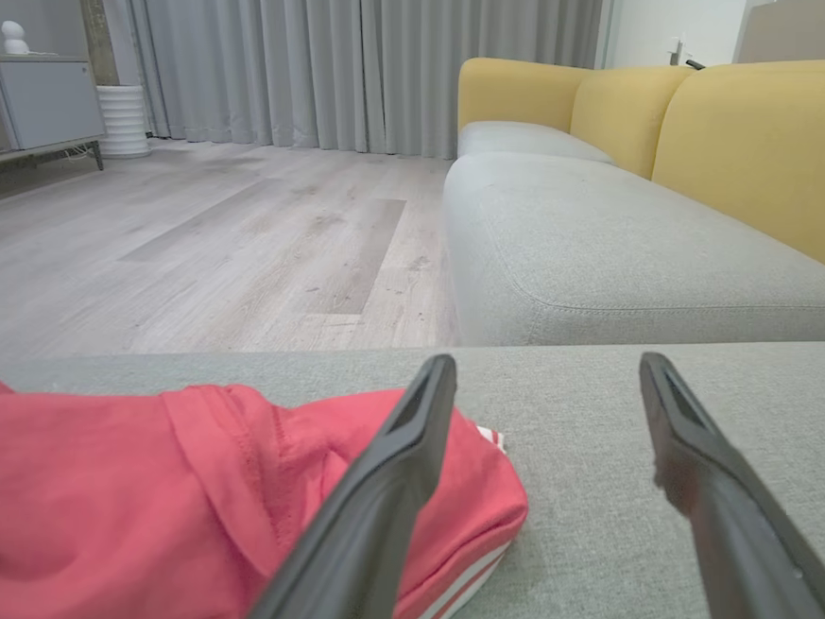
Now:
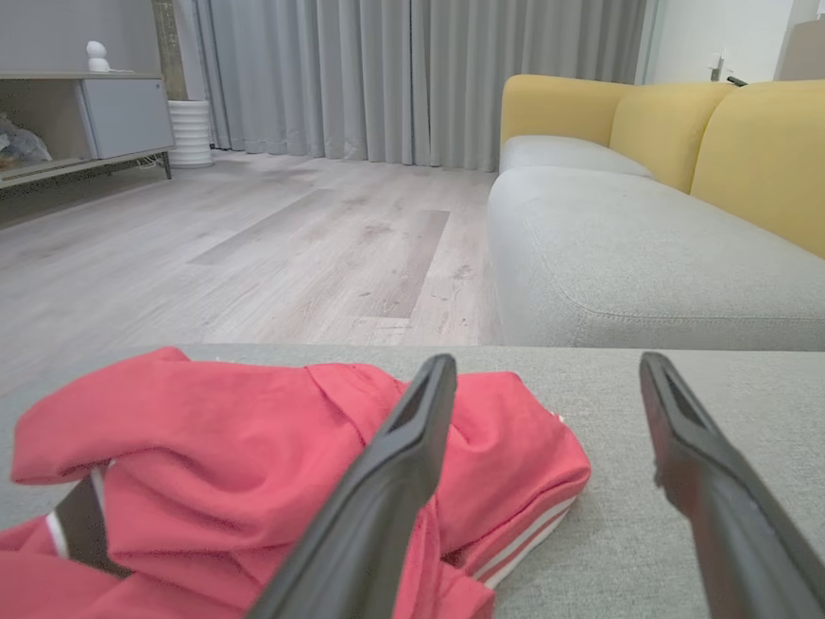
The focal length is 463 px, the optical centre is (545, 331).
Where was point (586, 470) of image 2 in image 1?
[522, 508]
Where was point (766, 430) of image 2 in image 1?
[735, 437]
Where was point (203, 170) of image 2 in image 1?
[138, 160]
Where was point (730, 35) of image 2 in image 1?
[689, 18]
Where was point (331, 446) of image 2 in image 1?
[169, 506]
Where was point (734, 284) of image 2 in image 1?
[697, 272]
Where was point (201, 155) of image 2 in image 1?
[136, 144]
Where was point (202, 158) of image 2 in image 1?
[137, 147]
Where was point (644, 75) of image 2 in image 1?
[603, 59]
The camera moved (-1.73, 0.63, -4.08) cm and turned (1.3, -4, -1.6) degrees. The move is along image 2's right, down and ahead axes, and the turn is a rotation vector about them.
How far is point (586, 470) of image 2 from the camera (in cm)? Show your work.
Same point in image 1: (522, 508)
Lens distortion: small
With the camera's turn undone = (522, 508) rotated by (-1.3, 4, 1.6) degrees = (549, 520)
Disparity in y = 520 - 470 = 50 px
Pixels from centre = 520 - 331 = 189 px
Depth = (focal length · move down - pixels from centre · move ahead) / disparity = (463 · 0.63 - 189 · (-4.08)) / 50 = (291.69 - (-771.12)) / 50 = 1062.81 / 50 = 21.3 cm
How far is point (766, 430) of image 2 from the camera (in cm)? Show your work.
Same point in image 1: (735, 437)
Lens distortion: small
With the camera's turn undone = (735, 437) rotated by (-1.3, 4, 1.6) degrees = (772, 458)
Disparity in y = 458 - 430 = 28 px
Pixels from centre = 458 - 331 = 127 px
Depth = (focal length · move down - pixels from centre · move ahead) / disparity = (463 · 0.63 - 127 · (-4.08)) / 28 = (291.69 - (-518.16)) / 28 = 809.85 / 28 = 28.9 cm
